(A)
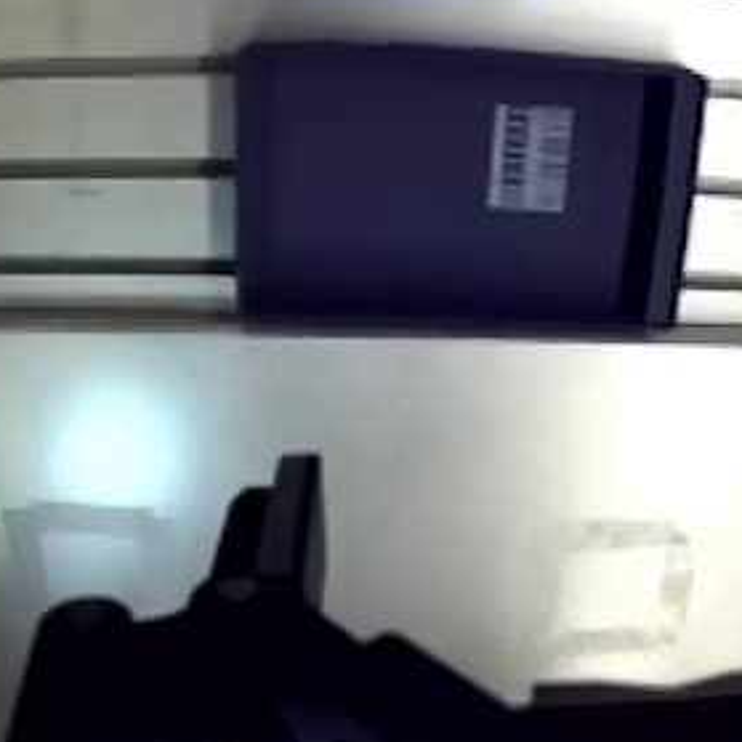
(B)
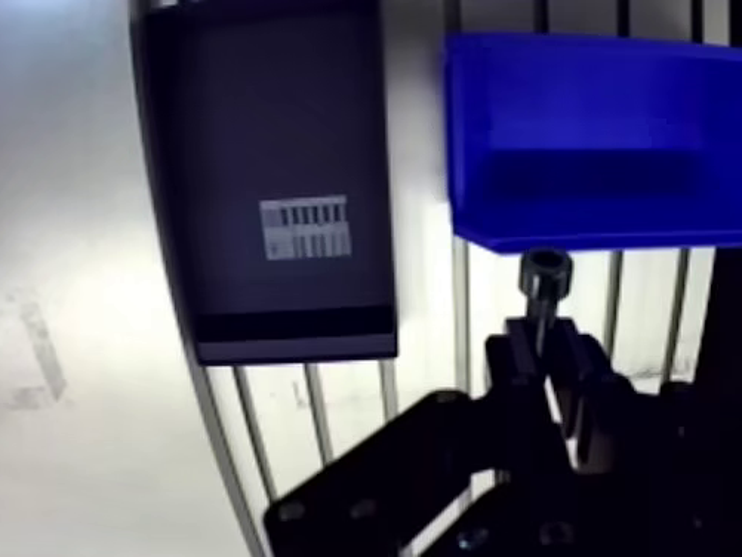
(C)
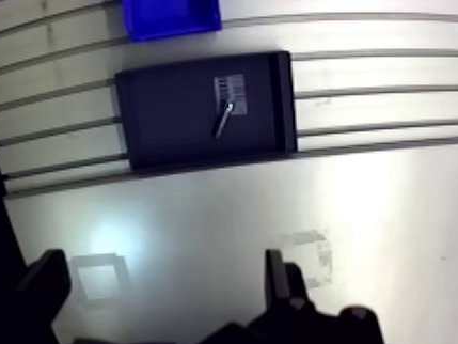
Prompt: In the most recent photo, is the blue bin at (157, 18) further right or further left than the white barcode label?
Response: left

